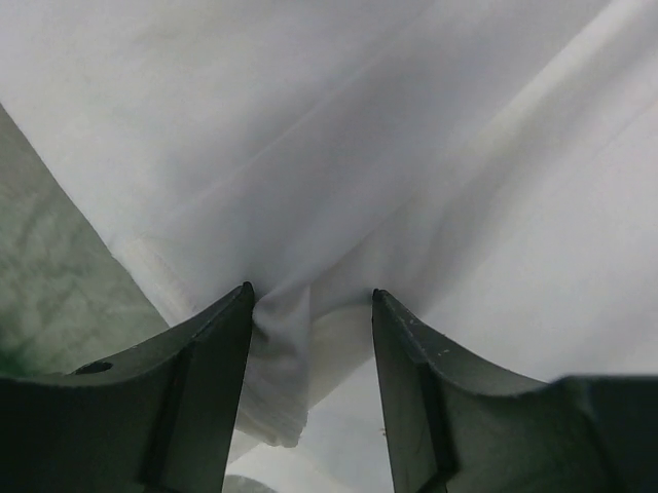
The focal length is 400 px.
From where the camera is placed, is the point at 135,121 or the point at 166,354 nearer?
the point at 166,354

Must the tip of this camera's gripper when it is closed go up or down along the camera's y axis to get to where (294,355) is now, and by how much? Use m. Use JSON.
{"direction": "down", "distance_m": 0.022}

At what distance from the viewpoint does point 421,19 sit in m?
0.118

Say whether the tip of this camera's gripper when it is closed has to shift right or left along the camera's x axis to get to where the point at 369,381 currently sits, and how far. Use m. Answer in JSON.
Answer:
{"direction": "right", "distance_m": 0.023}

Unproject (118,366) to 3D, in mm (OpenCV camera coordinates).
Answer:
(-39, 22, 75)

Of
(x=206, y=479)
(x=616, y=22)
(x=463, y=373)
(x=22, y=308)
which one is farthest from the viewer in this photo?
(x=22, y=308)

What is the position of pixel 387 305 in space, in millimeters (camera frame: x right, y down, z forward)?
(18, 17, 124)

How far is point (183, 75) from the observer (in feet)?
0.398

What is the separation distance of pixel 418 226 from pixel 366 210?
1.9 centimetres

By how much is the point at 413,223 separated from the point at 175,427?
0.316 feet

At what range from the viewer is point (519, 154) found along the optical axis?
0.135 m

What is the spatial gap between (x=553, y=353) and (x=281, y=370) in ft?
0.374

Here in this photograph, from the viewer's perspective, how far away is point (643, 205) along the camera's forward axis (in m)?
0.146

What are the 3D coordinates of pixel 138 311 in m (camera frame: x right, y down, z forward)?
(-0.072, 0.024, 0.152)

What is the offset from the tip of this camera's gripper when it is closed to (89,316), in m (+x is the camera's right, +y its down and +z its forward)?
(-0.084, 0.008, 0.002)

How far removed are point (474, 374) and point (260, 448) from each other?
0.461 ft

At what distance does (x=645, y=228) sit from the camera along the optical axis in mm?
150

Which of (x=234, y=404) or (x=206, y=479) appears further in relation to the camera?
(x=234, y=404)

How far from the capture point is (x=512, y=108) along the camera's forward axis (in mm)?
129

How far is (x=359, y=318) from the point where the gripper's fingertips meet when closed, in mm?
20

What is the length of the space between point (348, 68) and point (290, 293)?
77mm

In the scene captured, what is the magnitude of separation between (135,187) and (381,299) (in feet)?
0.294

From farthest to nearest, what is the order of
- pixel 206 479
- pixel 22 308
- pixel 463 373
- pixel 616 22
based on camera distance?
1. pixel 22 308
2. pixel 616 22
3. pixel 206 479
4. pixel 463 373

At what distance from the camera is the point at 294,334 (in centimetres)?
14.7

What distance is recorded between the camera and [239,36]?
118 mm

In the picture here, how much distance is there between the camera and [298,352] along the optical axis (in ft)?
0.493
